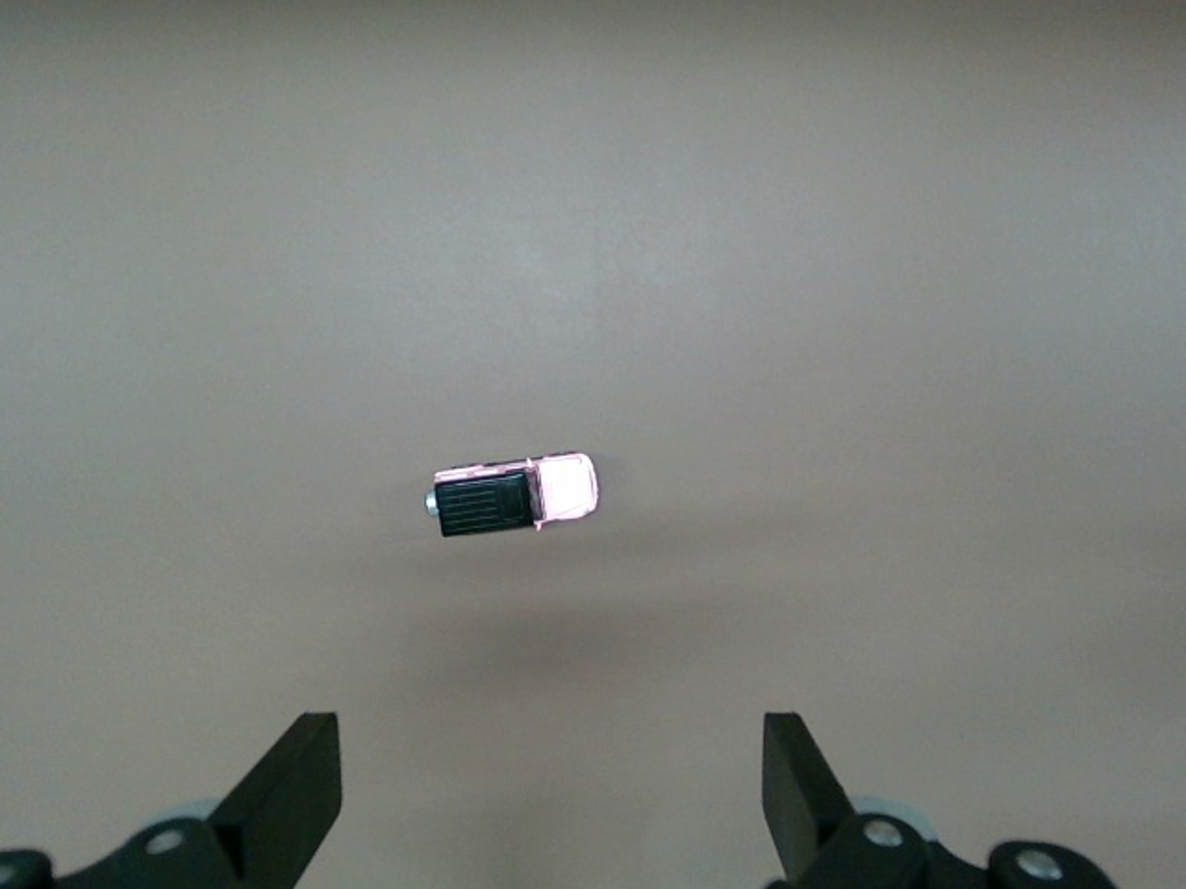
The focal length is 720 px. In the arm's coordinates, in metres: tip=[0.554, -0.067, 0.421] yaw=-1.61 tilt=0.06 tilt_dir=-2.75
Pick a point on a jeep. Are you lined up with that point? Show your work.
Jeep: pixel (517, 497)
Where the gripper would land: (573, 461)
Offset right in the image ≈ -0.042 m
Offset up in the image ≈ -0.023 m
Image right, in the arm's axes = (cos(yaw), sin(yaw)) = (cos(-1.61), sin(-1.61)) = (-0.039, -0.999)
Image up, in the arm's axes = (-sin(yaw), cos(yaw)) = (0.999, -0.039)
Move = offset right * image right + offset up * image up = -0.042 * (-0.039, -0.999) + (-0.023) * (0.999, -0.039) = (-0.021, 0.043) m
Goal = tip + move = (0.554, -0.067) + (-0.021, 0.043) = (0.533, -0.024) m
Length of the move = sqrt((-0.021)^2 + 0.043^2) = 0.048 m
Lined up (within 0.02 m)? 0.048 >= 0.02, so no
